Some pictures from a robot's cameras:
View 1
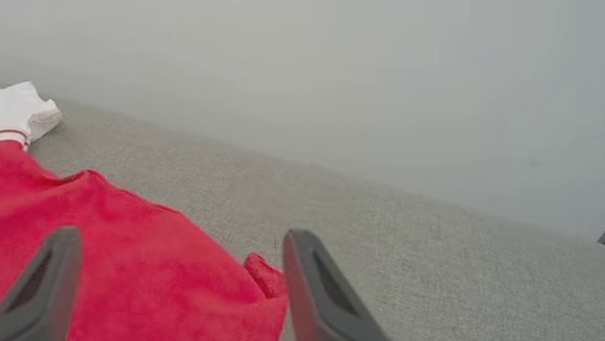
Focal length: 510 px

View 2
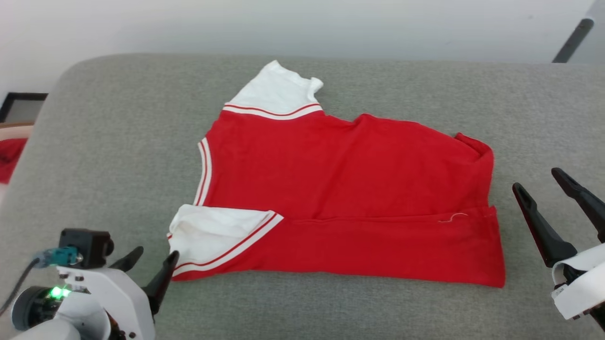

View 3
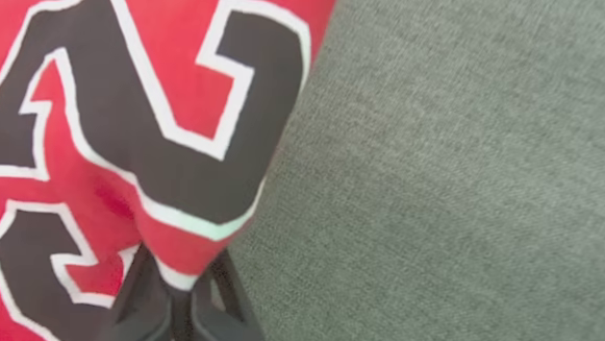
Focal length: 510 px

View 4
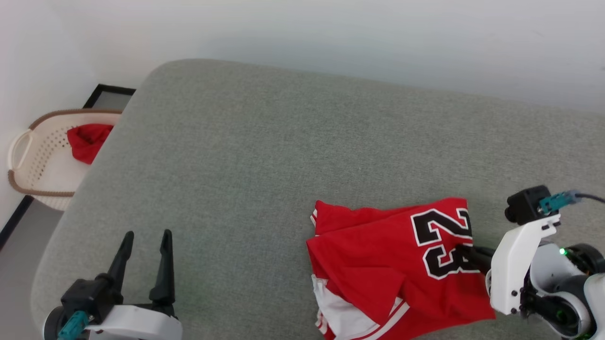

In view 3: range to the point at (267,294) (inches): 6.3
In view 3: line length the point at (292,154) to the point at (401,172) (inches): 1.3
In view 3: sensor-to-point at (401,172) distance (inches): 6.4
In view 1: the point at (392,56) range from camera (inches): 22.8
